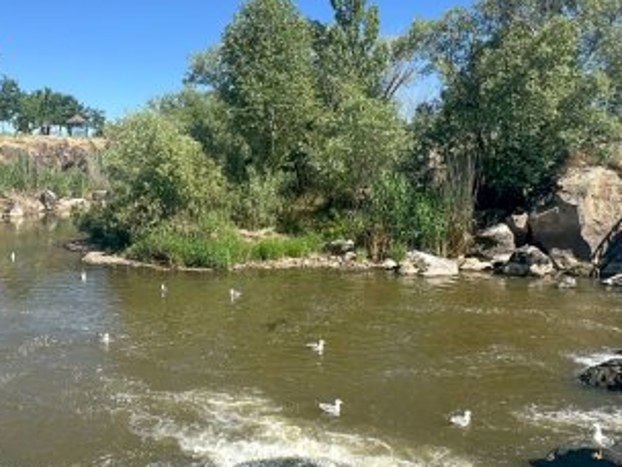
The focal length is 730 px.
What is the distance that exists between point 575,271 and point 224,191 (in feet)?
45.4

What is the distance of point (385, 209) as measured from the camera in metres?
30.4

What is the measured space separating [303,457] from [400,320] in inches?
393

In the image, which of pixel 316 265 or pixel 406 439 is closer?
pixel 406 439

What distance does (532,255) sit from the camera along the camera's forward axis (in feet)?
96.0

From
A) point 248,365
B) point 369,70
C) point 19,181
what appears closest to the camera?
point 248,365

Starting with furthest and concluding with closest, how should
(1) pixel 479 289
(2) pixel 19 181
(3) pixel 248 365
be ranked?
(2) pixel 19 181, (1) pixel 479 289, (3) pixel 248 365

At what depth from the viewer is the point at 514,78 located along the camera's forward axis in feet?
99.6

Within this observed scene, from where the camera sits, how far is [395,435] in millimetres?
12099

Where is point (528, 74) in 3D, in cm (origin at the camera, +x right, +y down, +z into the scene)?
(791, -587, 2995)

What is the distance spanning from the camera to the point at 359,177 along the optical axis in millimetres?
32485

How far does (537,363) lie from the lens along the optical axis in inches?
662

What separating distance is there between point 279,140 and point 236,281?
32.9 feet

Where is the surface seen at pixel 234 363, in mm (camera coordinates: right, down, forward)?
(-1674, 2831, 15766)

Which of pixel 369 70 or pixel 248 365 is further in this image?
pixel 369 70

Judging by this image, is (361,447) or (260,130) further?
(260,130)

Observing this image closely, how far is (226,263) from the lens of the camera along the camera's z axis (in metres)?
27.4

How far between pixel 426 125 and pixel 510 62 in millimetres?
4938

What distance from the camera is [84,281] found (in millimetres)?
24318

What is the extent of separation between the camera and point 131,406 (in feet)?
41.5

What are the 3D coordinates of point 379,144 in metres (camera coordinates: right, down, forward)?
(2.65, -3.61, 31.39)

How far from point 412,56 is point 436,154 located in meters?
7.96

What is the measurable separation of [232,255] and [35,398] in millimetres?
15491
